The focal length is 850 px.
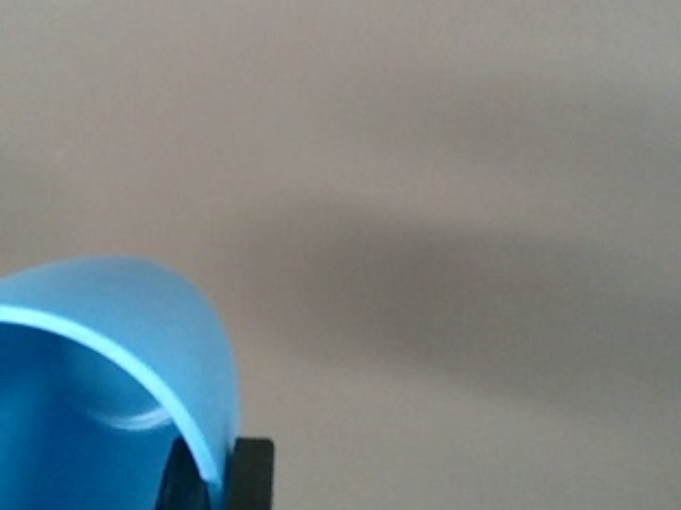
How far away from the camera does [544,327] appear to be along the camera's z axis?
1.371 ft

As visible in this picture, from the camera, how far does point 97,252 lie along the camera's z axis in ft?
1.33

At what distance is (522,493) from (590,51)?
0.23 metres

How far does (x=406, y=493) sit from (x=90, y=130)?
0.25m

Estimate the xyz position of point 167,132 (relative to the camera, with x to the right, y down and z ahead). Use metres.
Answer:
(-0.079, -0.056, 0.382)

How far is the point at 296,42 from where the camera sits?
366 mm

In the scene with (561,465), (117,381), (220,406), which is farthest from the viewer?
(561,465)

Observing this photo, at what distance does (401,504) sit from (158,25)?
0.899 ft

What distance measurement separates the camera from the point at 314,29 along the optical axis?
0.36m

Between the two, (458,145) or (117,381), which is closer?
(117,381)

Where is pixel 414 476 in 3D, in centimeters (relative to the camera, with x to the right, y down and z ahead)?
(3.8, 11.3, 45.2)

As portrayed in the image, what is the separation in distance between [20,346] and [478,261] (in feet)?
0.78

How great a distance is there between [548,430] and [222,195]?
201mm

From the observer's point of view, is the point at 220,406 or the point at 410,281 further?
the point at 410,281

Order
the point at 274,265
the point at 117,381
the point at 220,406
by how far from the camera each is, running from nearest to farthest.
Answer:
the point at 220,406, the point at 117,381, the point at 274,265

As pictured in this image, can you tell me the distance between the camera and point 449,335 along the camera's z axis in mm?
420

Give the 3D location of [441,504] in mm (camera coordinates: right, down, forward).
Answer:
(52, 129, 458)

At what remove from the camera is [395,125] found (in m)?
0.38

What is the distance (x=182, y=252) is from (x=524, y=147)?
0.545 ft

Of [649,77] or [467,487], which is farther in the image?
[467,487]

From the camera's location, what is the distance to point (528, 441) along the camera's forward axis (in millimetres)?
443

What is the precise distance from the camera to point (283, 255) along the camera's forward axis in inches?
15.93

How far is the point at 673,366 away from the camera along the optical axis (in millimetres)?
426
